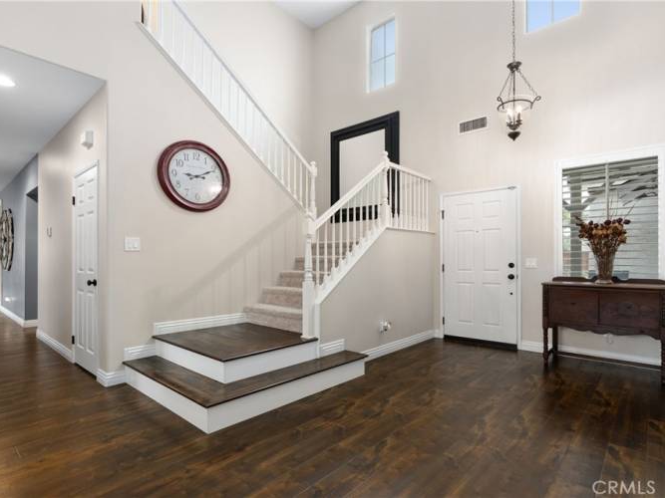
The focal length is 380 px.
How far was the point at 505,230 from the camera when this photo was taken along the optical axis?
4842 millimetres

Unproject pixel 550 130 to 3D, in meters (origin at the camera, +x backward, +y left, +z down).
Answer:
(-4.54, -2.63, -1.42)

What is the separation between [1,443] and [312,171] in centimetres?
388

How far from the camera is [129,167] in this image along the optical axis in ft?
11.8

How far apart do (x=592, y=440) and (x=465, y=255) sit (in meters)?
3.01

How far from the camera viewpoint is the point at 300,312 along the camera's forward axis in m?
4.03

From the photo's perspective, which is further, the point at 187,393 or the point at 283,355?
the point at 283,355

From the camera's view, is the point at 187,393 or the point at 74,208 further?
the point at 74,208

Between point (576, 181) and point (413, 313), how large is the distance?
8.16ft

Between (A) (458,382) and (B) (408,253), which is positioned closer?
(A) (458,382)

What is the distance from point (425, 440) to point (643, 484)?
112 centimetres

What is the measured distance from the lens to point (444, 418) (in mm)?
2754

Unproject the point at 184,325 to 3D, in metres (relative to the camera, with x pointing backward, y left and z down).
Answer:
(-4.01, 1.58, 0.81)

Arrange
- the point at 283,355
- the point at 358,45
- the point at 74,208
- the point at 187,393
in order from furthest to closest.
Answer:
the point at 358,45 → the point at 74,208 → the point at 283,355 → the point at 187,393

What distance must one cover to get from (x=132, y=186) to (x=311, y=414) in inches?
106

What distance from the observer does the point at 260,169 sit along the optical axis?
481 cm

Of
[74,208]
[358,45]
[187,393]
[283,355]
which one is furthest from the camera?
[358,45]

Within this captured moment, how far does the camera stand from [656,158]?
391cm

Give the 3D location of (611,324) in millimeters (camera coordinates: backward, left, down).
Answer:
(-3733, -2764, 745)

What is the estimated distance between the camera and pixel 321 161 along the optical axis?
689cm

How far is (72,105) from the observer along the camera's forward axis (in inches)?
155

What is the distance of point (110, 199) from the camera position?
3466 millimetres

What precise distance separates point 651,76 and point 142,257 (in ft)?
18.2
